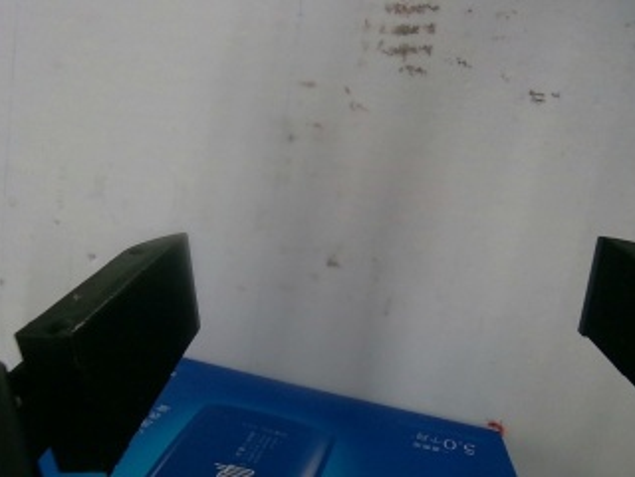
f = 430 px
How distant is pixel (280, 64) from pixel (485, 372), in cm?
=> 21 cm
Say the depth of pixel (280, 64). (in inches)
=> 10 in
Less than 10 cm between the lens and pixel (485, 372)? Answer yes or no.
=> no
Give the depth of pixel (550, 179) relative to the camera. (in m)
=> 0.23 m
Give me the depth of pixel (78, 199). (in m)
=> 0.28 m
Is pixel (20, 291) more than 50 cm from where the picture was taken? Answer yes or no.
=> no
